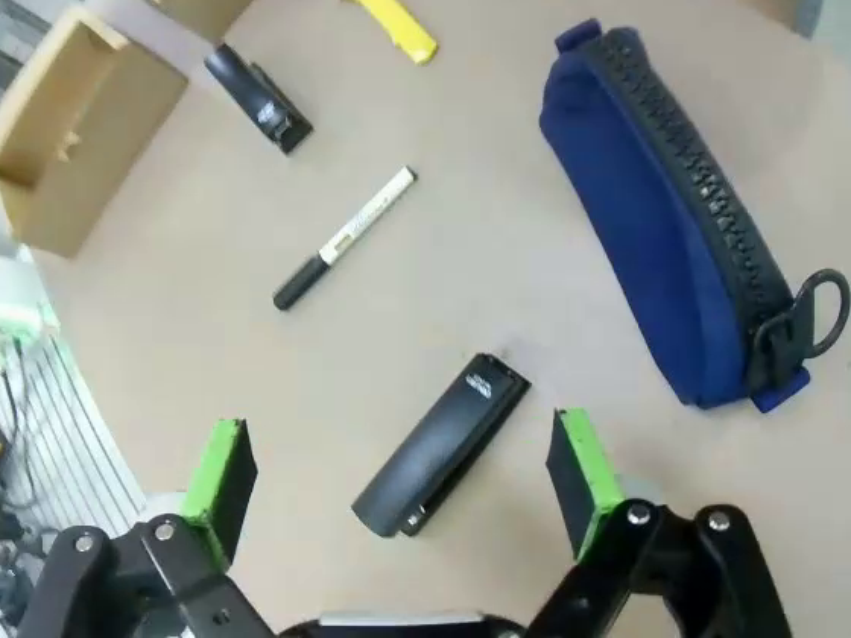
1. Sanity check: how long is the stapler really?
I make the stapler about 0.117 m.
2. Depth estimate for the stapler, please.
Somewhere near 0.281 m.
